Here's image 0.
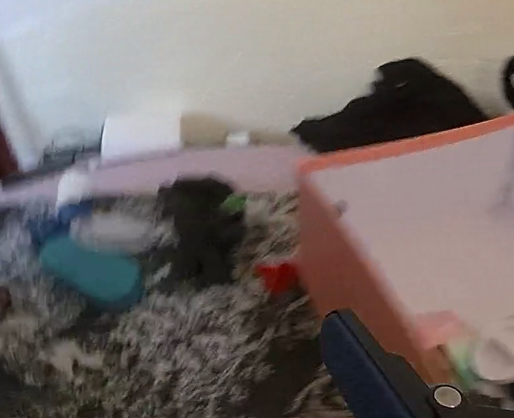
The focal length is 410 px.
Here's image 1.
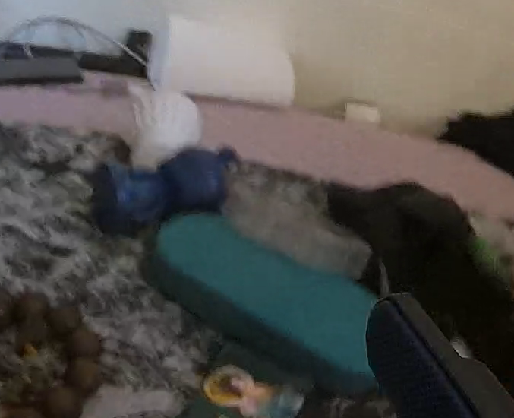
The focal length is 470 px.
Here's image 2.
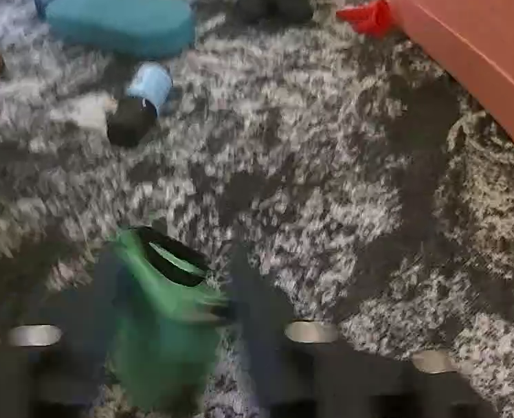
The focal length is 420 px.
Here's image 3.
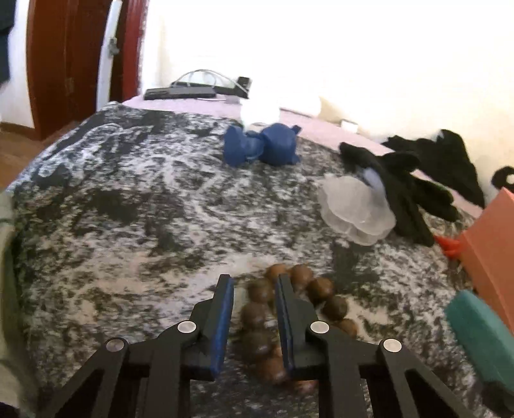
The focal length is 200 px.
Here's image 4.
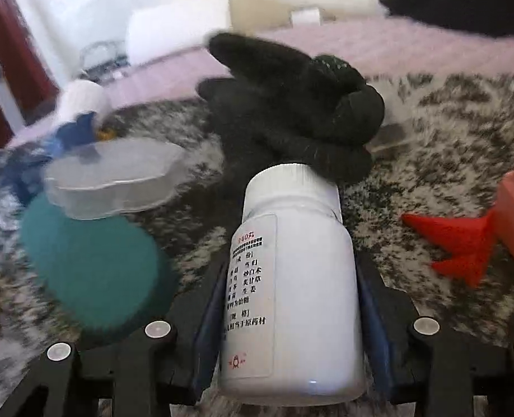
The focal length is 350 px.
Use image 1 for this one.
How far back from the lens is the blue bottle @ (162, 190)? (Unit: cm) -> 35.4 cm
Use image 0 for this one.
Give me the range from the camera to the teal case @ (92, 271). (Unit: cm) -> 41.7 cm
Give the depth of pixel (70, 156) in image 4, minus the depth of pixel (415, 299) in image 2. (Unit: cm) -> 5.9 cm
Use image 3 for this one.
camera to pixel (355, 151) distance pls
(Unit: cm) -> 30.8 cm
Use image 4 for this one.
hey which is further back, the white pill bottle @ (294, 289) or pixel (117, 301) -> Pixel (117, 301)
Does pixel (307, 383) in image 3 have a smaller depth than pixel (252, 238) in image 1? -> Yes
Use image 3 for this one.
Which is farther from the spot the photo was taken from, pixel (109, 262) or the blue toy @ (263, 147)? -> The blue toy @ (263, 147)
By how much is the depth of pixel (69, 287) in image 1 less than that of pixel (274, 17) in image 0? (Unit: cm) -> 37.2 cm
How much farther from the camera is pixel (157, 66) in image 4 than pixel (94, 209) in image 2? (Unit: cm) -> 22.5 cm
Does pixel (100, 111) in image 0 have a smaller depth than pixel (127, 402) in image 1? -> No
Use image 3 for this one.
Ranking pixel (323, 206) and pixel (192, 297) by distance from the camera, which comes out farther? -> Pixel (323, 206)
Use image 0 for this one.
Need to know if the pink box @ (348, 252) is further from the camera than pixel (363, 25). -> No
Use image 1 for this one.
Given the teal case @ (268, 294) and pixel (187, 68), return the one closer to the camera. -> The teal case @ (268, 294)
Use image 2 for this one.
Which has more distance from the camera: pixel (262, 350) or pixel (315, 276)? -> Pixel (315, 276)
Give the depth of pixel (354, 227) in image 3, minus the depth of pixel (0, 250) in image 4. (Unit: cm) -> -4.6 cm
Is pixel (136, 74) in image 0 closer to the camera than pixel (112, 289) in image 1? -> No
